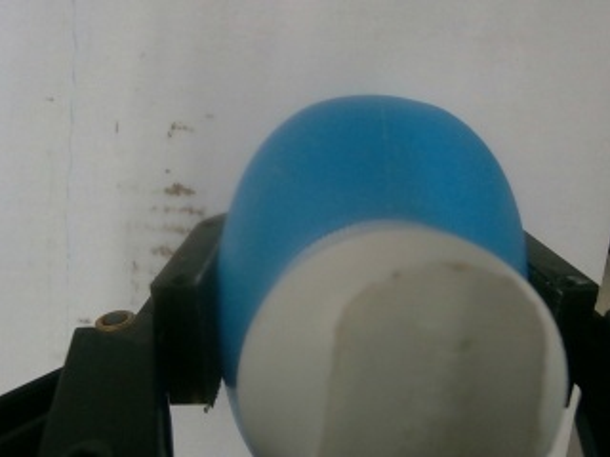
distance camera to the point at column 574, row 193: 21.9 centimetres
distance camera to the point at column 586, row 218: 22.1 centimetres
distance camera to the point at column 502, row 94: 21.5 centimetres
distance camera to the point at column 271, row 86: 21.9 centimetres
distance camera to the point at column 549, row 240: 22.3 centimetres
distance camera to the point at column 395, row 82: 21.6 centimetres
the point at column 117, row 27 depth value: 21.9 centimetres
the point at column 574, row 193 to the point at column 271, row 86 straight line: 17.3 centimetres
